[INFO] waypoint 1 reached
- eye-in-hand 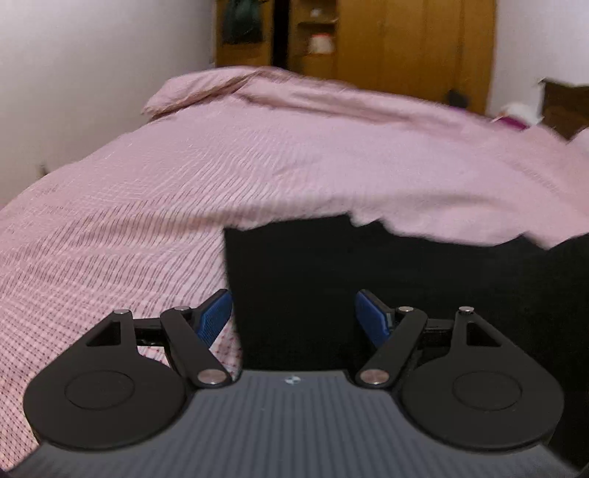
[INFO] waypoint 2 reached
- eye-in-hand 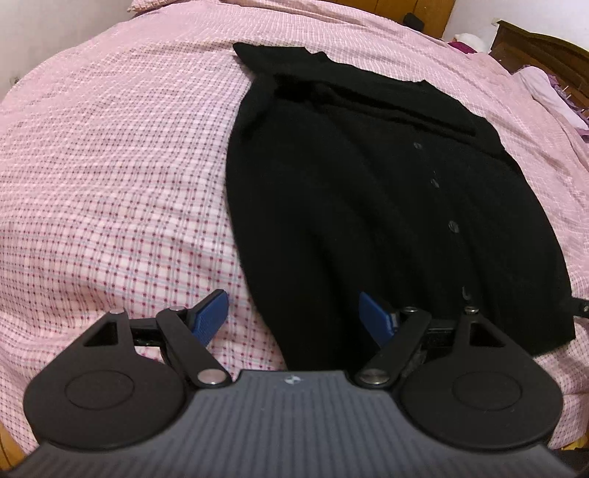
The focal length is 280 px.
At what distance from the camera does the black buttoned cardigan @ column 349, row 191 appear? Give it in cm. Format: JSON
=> {"result_cm": 20.1}
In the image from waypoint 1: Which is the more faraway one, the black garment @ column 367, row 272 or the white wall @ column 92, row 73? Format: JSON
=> {"result": "white wall"}
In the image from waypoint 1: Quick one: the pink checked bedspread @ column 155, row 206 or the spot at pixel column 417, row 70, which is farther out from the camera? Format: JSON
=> {"result": "spot at pixel column 417, row 70"}
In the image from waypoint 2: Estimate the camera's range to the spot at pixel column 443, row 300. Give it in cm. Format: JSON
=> {"result_cm": 16.5}
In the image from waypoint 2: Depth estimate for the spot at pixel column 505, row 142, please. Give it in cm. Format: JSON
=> {"result_cm": 39.4}
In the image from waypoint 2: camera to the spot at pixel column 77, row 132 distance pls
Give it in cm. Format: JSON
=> {"result_cm": 19.6}
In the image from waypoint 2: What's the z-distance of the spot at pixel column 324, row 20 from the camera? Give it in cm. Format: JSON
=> {"result_cm": 78.7}
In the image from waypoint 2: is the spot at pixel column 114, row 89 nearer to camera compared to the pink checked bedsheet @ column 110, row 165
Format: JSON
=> {"result": false}
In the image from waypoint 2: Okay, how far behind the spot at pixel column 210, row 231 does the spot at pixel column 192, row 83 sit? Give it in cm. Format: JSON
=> {"result_cm": 10.9}
